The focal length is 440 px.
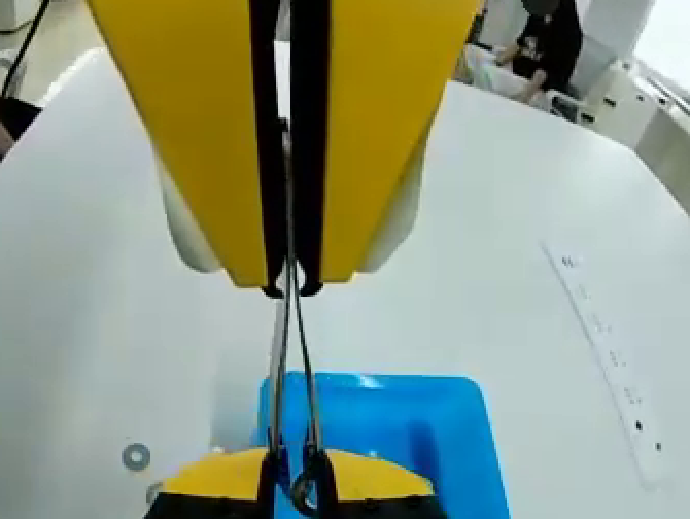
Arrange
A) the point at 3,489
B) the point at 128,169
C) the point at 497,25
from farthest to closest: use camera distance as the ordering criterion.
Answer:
the point at 497,25, the point at 128,169, the point at 3,489

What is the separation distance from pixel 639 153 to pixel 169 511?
324.0 centimetres

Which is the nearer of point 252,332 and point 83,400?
point 83,400

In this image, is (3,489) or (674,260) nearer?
(3,489)

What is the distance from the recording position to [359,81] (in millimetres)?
44

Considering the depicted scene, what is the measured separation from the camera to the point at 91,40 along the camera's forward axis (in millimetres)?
2170

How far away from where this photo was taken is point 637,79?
258.6 centimetres

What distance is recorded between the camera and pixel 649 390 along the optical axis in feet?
1.122

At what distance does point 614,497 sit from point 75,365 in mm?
391

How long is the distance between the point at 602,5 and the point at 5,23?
485.7 cm

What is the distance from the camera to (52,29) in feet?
7.299

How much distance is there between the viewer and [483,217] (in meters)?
0.453

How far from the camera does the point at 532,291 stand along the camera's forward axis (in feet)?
1.277

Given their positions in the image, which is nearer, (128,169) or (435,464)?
(435,464)

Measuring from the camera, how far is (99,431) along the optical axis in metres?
0.198

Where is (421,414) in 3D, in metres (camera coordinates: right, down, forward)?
(0.047, 0.093, 0.247)

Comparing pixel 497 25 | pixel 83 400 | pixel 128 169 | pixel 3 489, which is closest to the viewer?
pixel 3 489

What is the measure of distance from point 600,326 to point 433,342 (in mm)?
206

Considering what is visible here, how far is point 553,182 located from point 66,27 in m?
3.167

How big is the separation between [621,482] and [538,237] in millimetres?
280

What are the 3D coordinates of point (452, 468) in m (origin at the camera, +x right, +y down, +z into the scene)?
(0.063, 0.119, 0.225)

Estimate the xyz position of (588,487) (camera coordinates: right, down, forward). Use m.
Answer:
(0.184, 0.167, 0.255)

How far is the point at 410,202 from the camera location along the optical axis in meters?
0.053
